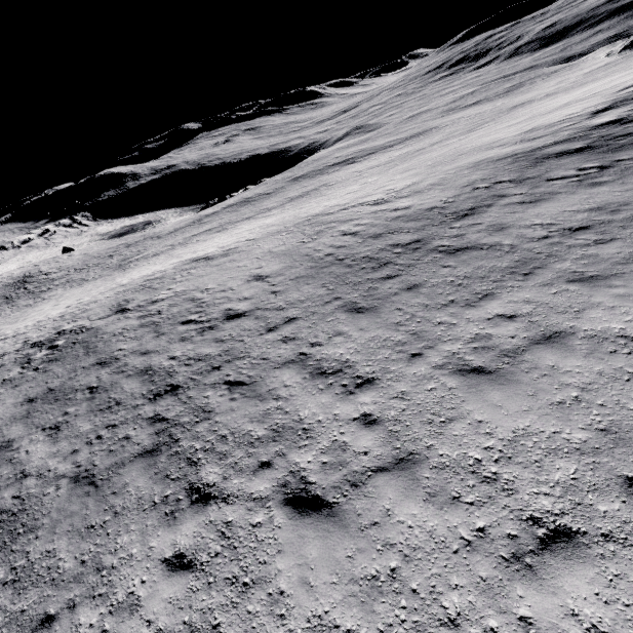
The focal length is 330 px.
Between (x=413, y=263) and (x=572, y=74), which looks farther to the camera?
(x=572, y=74)

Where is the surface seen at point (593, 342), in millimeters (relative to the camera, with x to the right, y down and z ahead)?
(5397, 496, 6332)

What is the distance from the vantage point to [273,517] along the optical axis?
5.61 meters

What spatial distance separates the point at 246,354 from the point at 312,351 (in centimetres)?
221

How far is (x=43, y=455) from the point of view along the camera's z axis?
9.07m

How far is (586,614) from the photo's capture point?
3.50 m

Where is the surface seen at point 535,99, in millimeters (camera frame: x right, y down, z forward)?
(26241, -26128, 39222)

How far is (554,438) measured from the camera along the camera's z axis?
511 cm

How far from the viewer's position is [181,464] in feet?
23.9

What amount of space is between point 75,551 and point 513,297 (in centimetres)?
1102

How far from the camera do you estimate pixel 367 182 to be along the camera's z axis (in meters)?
28.7

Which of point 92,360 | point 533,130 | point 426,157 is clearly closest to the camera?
point 92,360

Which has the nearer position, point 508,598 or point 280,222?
point 508,598

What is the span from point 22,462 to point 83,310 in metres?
13.6

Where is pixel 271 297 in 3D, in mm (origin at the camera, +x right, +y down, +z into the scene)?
(-1748, -763, 12766)

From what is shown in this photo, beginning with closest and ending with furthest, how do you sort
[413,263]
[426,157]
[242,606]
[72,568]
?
1. [242,606]
2. [72,568]
3. [413,263]
4. [426,157]

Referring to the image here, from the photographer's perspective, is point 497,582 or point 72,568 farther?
point 72,568

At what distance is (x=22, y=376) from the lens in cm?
1384

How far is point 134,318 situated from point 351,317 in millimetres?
11142

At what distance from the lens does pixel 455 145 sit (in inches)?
1110

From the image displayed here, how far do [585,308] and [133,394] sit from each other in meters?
12.2

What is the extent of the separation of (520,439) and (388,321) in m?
4.46

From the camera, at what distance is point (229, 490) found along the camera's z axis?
6.36 m
